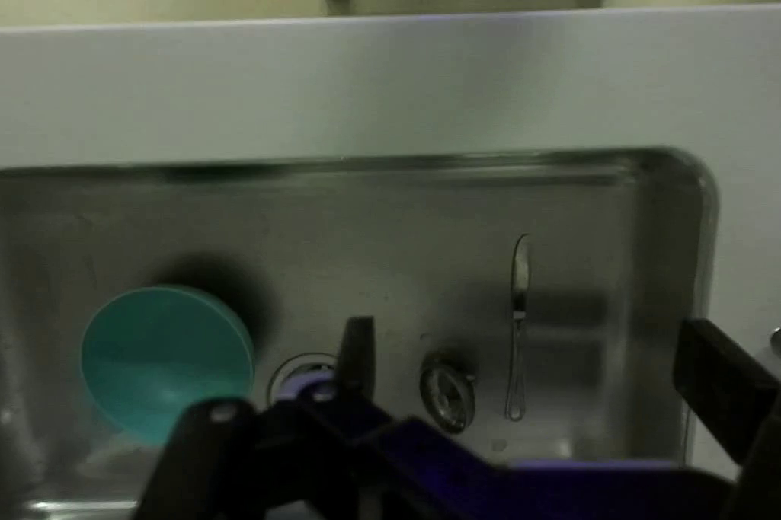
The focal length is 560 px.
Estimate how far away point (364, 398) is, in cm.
12.2
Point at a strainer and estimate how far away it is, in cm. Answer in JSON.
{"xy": [448, 395], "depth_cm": 63.0}
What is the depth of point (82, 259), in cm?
59.3
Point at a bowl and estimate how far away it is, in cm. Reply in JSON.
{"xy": [162, 358], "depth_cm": 61.7}
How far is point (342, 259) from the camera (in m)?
0.595
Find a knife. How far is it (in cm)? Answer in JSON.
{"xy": [516, 282], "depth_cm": 60.2}
